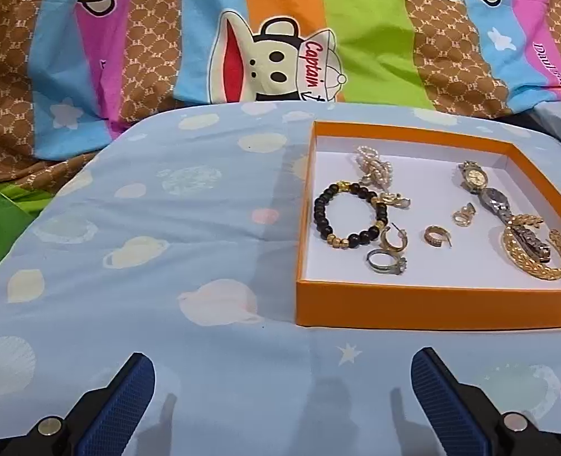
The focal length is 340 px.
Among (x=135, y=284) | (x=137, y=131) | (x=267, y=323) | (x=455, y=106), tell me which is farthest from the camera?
(x=455, y=106)

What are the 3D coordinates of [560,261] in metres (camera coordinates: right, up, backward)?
(0.207, -0.020, -0.191)

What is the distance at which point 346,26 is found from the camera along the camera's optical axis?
0.48m

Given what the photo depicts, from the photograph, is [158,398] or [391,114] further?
[391,114]

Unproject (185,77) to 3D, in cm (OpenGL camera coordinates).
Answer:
(-15.1, 24.5, -50.2)

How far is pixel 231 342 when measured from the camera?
0.526ft

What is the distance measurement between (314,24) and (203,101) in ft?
0.72

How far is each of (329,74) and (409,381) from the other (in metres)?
0.49

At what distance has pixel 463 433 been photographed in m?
0.07

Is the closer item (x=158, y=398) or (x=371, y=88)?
(x=158, y=398)

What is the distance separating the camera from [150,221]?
0.802ft

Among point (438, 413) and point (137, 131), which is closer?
point (438, 413)

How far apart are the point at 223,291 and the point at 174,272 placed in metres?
0.04

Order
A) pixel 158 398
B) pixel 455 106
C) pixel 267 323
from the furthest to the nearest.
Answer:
pixel 455 106 > pixel 267 323 > pixel 158 398

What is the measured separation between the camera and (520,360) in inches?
5.35

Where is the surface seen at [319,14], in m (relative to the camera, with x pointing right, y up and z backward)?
(0.064, 0.352, -0.483)

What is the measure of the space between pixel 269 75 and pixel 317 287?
423 millimetres

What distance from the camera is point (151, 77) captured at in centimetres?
50.1

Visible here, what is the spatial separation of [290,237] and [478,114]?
1.494ft

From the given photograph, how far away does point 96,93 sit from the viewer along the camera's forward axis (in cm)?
51.7

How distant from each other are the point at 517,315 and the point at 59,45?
664 millimetres

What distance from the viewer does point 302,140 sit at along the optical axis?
0.35 metres

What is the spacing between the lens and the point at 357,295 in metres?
0.15
